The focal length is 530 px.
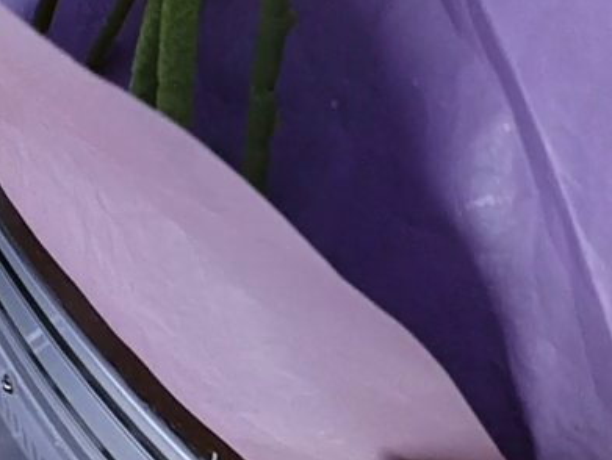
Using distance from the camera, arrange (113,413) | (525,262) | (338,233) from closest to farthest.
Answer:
(525,262) → (338,233) → (113,413)

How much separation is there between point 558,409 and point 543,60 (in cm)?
5.2

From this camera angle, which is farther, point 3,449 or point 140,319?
point 3,449

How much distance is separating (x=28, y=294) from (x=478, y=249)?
193 millimetres

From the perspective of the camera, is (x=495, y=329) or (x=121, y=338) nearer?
(x=495, y=329)

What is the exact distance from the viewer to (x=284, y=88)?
0.097 m

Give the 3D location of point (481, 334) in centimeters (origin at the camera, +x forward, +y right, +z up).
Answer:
(7.8, 2.7, -1.6)

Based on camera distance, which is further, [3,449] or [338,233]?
[3,449]

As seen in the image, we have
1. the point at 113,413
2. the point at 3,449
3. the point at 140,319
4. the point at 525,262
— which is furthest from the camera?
the point at 3,449

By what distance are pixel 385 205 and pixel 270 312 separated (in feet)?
0.105

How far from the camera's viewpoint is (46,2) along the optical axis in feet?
0.502

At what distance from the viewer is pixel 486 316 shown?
0.077 meters

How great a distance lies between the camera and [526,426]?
0.075 meters

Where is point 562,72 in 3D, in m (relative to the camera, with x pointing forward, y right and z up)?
(0.064, 0.035, 0.021)

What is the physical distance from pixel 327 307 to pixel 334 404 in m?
0.020

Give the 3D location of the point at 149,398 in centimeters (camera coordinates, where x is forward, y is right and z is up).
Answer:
(15.0, -4.8, -5.0)

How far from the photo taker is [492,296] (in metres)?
0.076

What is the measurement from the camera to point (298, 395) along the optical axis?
0.336 ft

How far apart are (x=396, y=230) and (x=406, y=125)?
1.7cm

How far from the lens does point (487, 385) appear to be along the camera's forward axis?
0.258ft

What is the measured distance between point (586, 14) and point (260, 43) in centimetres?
5.7

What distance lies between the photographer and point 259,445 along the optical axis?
11.6 centimetres

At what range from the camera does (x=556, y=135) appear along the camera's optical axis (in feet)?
0.217
